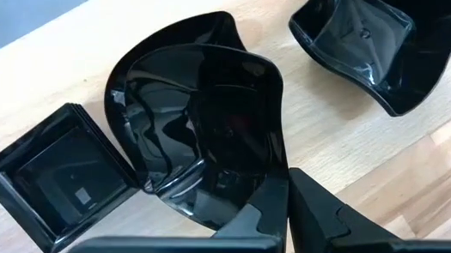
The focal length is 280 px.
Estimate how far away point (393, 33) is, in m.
0.187
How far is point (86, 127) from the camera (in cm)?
15.6
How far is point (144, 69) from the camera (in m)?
0.134
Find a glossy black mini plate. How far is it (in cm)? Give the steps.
Pixel: (62, 175)
Edges: (12, 215), (107, 141)
Size in the image = sqrt((107 - 12)^2 + (215 - 141)^2) = 120 px
Real size: about 6.4 cm
Depth = focal length * real size / size in the image = 280 * 6.4 / 120 = 14.9 cm
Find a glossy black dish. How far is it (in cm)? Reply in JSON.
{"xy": [193, 90], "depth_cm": 13.2}
